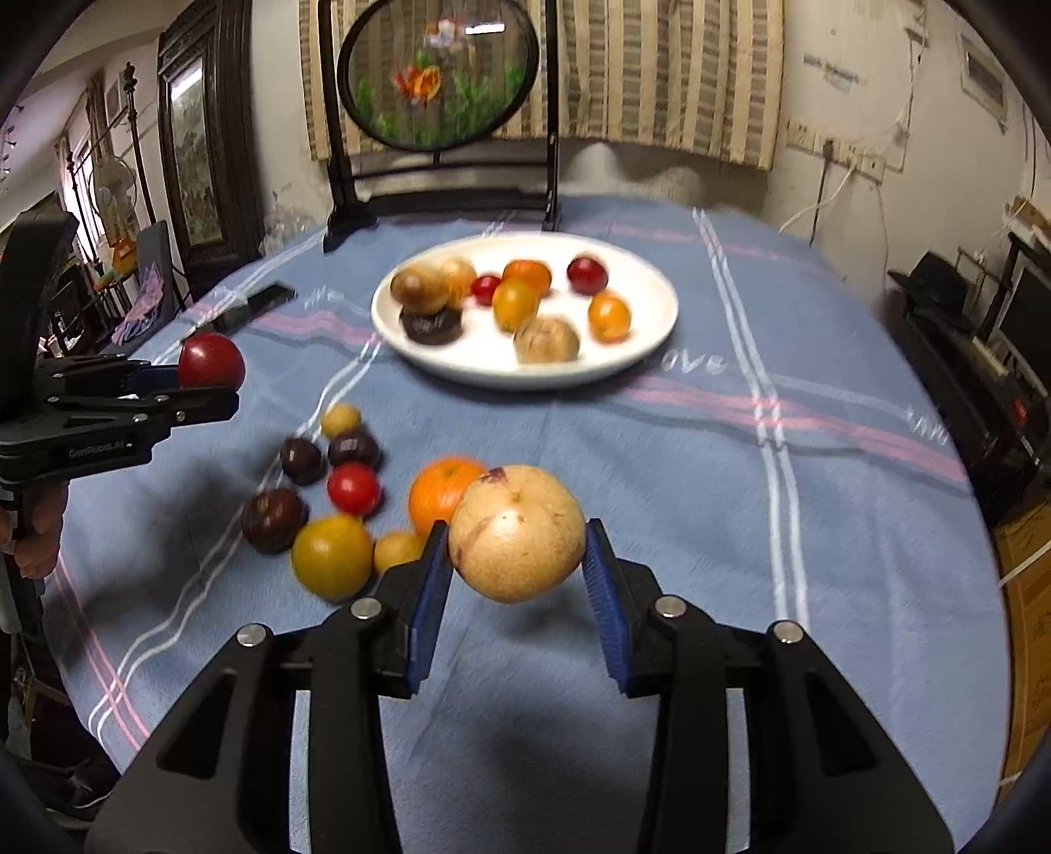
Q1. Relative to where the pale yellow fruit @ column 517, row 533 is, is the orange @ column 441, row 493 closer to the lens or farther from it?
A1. Farther.

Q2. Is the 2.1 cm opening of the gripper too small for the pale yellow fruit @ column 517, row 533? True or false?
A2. True.

